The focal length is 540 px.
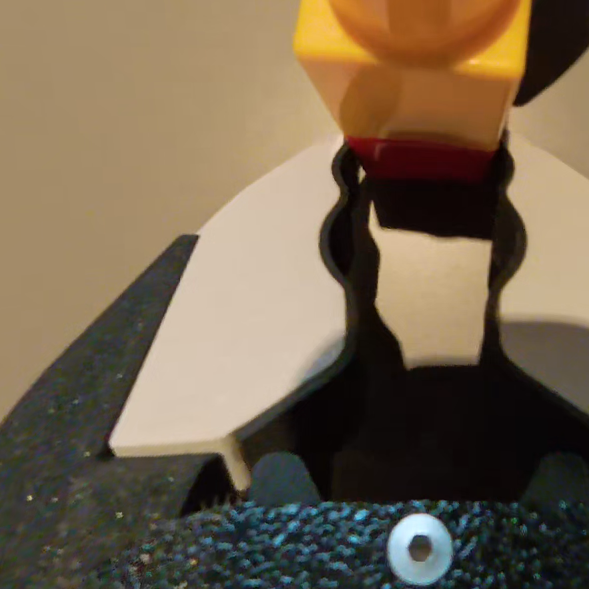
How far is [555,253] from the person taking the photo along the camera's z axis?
0.273 feet

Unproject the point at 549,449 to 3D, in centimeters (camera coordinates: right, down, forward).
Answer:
(3.4, 2.0, 6.9)

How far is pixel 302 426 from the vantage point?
74mm

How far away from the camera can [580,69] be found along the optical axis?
0.414ft

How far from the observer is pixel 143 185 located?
15.8 centimetres

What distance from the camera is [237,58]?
0.151m

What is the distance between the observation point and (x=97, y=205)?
0.527 feet

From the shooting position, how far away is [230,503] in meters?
0.076

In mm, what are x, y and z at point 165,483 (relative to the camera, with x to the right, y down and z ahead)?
(-12, 19, 69)

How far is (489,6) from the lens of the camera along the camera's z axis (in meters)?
0.055

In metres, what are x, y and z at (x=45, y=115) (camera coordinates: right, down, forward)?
(-0.067, -0.053, 0.165)

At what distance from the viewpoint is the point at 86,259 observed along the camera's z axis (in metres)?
0.161
